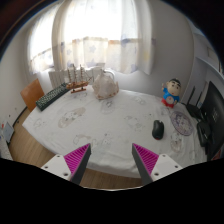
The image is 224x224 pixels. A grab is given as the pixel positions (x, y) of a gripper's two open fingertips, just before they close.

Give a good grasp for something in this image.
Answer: [[151, 127], [164, 132]]

